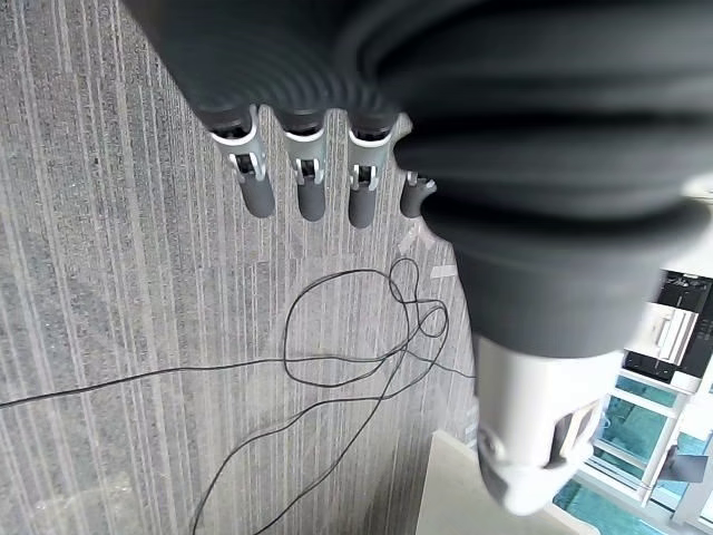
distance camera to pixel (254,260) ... 73.8cm
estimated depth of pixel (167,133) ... 57.9cm
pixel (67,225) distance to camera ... 52.9cm
